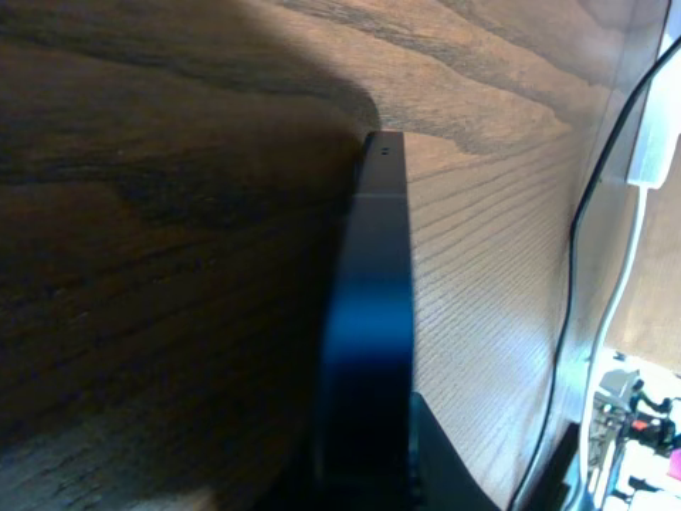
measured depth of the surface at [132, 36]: 5.8 centimetres
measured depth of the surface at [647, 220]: 64.1 centimetres
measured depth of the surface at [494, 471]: 28.9 centimetres
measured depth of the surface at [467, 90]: 12.5 centimetres
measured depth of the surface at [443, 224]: 13.7 centimetres
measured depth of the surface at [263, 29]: 7.1 centimetres
